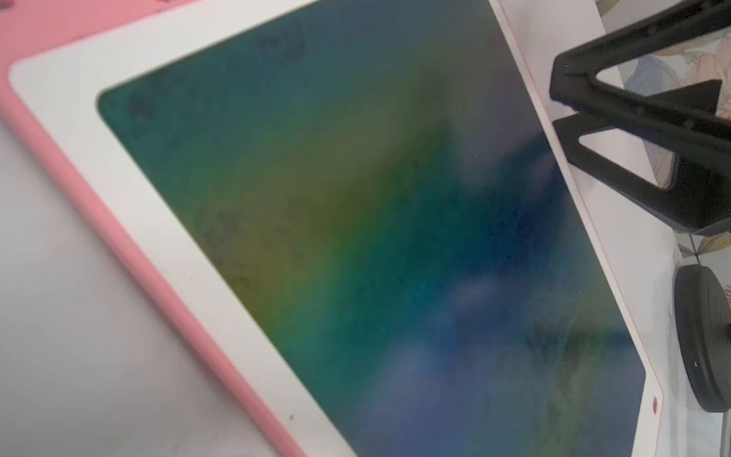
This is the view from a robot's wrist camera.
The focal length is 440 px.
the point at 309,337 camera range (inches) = 4
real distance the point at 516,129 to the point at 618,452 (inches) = 6
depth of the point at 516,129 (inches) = 8
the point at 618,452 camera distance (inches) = 8
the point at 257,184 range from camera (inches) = 4
